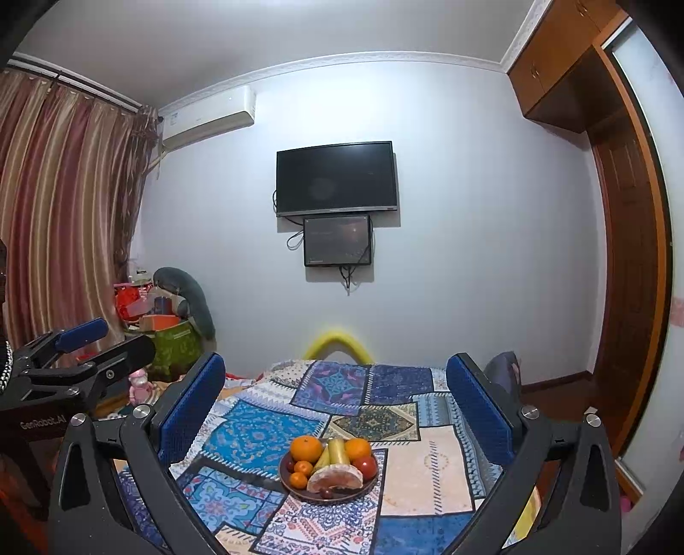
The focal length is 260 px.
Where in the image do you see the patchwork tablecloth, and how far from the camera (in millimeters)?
[428, 465], 424 millimeters

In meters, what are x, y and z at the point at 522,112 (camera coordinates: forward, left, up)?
(1.270, -1.393, 1.269)

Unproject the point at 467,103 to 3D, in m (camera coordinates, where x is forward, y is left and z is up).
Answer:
(1.355, -0.929, 1.254)

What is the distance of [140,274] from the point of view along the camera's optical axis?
68.34 inches

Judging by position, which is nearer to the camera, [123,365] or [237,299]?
[123,365]

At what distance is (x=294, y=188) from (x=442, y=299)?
112.3 centimetres

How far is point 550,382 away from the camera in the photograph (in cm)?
141.0

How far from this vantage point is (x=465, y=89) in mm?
1341

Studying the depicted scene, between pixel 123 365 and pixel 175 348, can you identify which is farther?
pixel 175 348

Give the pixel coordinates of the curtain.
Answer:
[64,214]

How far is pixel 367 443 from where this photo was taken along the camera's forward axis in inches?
18.33

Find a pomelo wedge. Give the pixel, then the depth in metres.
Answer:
[336,480], 0.368 metres

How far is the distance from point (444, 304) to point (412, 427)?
106.1 centimetres

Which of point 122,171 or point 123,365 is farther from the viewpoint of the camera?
point 122,171

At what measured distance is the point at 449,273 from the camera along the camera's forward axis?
1.494 metres

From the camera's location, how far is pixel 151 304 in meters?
1.461

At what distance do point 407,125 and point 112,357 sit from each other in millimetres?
1818

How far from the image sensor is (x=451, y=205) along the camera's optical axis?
1456 mm

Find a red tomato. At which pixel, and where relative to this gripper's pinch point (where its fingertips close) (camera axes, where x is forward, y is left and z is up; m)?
[364,465], offset (0.269, -0.055, -0.299)

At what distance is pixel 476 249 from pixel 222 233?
1677 millimetres

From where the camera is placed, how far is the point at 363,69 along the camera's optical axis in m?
1.449
